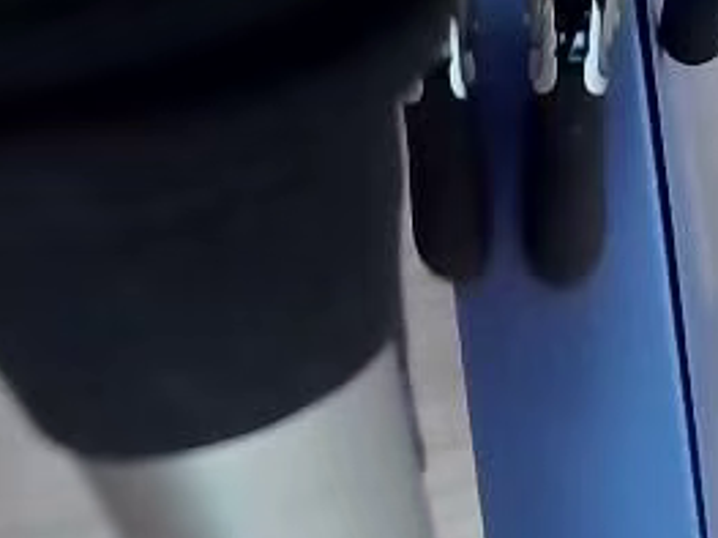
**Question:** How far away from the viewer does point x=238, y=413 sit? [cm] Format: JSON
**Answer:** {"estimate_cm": 5.5}

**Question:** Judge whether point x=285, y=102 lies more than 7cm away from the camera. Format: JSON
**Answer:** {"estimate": false}

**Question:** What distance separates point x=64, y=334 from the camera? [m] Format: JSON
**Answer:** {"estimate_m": 0.052}

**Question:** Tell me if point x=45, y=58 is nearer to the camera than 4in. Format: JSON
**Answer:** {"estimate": true}

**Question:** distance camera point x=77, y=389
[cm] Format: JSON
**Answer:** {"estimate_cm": 5.6}

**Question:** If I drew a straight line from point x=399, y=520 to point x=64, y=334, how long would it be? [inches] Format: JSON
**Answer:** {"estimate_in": 1.2}

